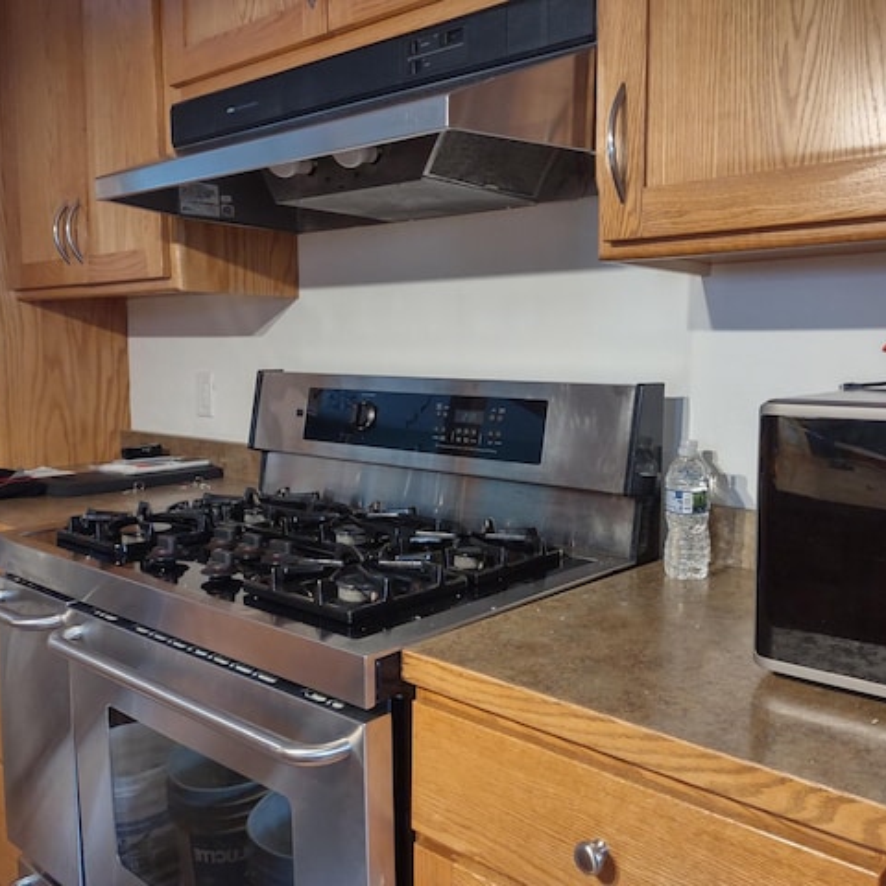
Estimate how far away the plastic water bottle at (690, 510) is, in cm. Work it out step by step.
Edge pixels: (687, 440), (687, 581)
Actual size ~ 20.0 cm
Size in the image = 581 - 440 = 141 px
Focal length ~ 850 px
Depth = focal length * actual size / size in the image = 850 * 20.0 / 141 = 120.6 cm
